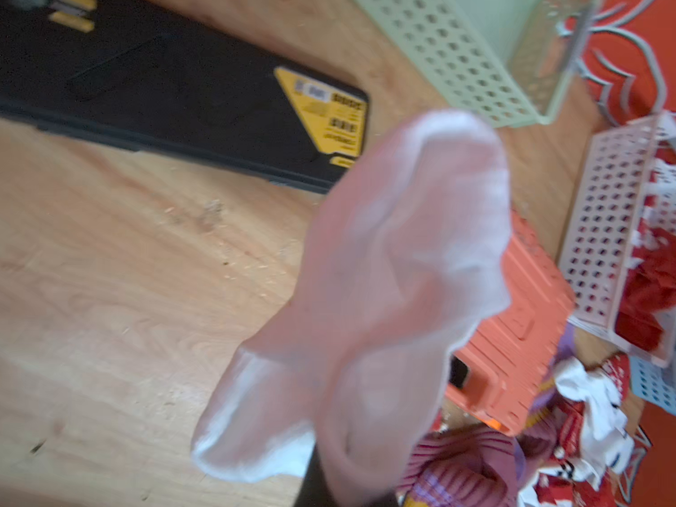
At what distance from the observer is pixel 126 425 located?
0.767ft

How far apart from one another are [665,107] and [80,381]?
76.9 cm

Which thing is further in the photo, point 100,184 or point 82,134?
point 100,184

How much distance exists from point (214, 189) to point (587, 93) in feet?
1.785

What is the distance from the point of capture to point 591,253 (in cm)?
39.9

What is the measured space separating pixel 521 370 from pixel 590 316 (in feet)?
0.438

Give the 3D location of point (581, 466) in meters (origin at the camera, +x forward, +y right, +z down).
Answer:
(0.424, 0.345, 0.282)

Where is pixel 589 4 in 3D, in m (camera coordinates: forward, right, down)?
(0.295, 0.257, -0.238)

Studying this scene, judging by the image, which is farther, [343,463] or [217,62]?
[217,62]

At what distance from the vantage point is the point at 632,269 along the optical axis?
1.398ft

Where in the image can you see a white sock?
(399, 273)

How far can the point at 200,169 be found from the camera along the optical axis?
0.778 ft

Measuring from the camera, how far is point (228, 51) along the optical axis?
21.6 centimetres

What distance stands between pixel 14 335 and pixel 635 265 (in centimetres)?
66.2

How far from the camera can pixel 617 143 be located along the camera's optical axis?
412 mm

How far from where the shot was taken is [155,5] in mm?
196

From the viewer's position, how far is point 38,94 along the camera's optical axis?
176mm

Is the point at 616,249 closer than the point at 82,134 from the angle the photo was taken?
No
